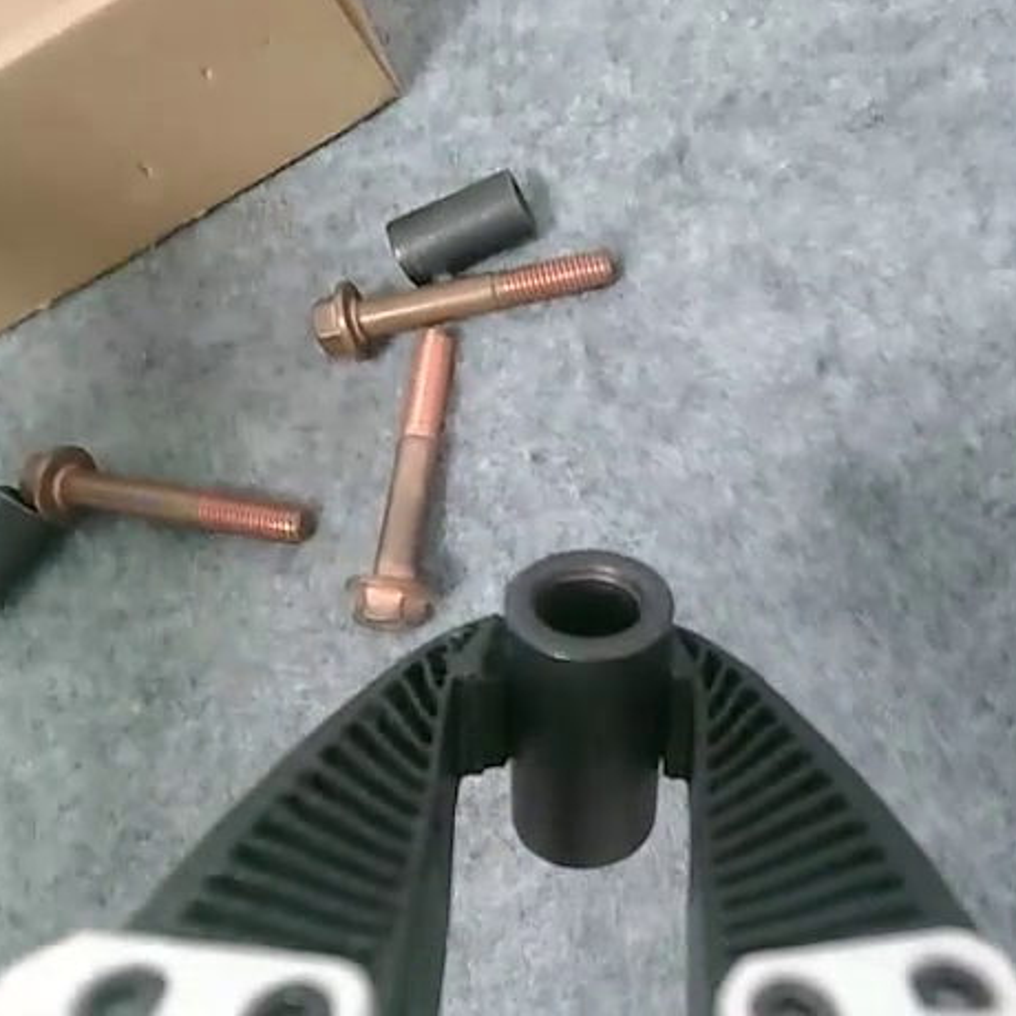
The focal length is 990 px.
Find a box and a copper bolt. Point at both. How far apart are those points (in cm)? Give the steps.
Box: at (109, 93), depth ≈ 23.9 cm
Copper bolt: at (60, 480), depth ≈ 25.2 cm
Difference across the image ≈ 9.4 cm
Depth difference = 25.2 - 23.9 = 1.3 cm
Total distance = sqrt(difference across the image^2 + depth difference^2) = sqrt(9.4^2 + 1.3^2) = 9.5 cm
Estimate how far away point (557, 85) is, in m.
0.28
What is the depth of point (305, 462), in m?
0.26
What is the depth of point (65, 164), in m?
0.25
